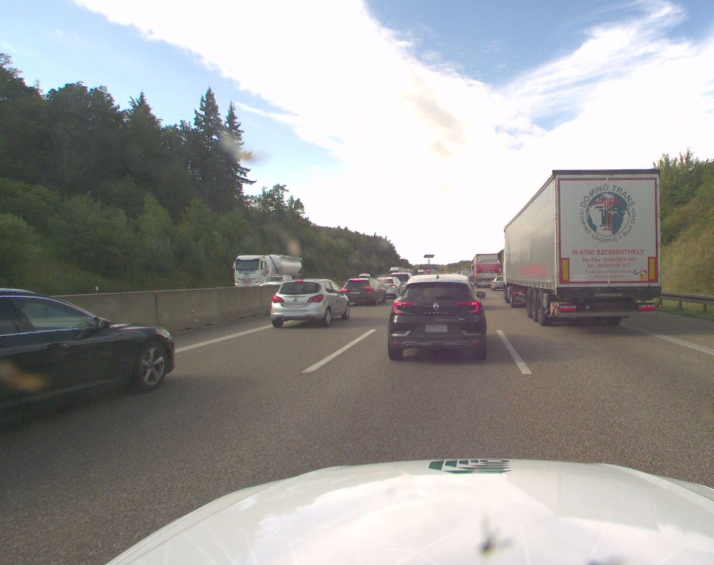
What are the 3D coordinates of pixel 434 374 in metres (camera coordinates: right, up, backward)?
(1.27, -1.41, -7.58)

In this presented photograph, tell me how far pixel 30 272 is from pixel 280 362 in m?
38.7

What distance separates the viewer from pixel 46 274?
42.1m

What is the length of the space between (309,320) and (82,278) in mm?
33963

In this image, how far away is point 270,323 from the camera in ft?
57.6

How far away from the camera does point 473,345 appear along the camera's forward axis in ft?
27.0

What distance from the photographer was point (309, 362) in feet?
29.9

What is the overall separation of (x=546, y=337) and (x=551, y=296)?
38.8 inches

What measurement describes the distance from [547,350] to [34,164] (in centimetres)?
8776

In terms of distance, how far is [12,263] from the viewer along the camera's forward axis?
38.1 m

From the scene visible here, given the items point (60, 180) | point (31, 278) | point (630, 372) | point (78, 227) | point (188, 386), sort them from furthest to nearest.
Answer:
1. point (60, 180)
2. point (78, 227)
3. point (31, 278)
4. point (188, 386)
5. point (630, 372)

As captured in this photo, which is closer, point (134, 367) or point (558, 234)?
point (134, 367)

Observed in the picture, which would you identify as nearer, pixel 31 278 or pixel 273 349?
pixel 273 349

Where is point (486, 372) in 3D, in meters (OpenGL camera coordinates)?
(2.06, -1.39, -7.45)

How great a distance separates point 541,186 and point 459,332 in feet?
21.2

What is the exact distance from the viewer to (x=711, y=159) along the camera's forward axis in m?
46.2

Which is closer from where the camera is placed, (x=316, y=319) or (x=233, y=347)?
(x=233, y=347)

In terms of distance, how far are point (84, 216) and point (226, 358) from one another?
149ft

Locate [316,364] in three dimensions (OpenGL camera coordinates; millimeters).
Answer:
(-595, -1394, -8923)

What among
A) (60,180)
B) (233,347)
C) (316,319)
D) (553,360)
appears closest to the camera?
(553,360)

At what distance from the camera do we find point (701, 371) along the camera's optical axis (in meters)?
6.61

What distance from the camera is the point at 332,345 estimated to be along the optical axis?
37.3 feet

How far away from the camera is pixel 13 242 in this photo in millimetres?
38519
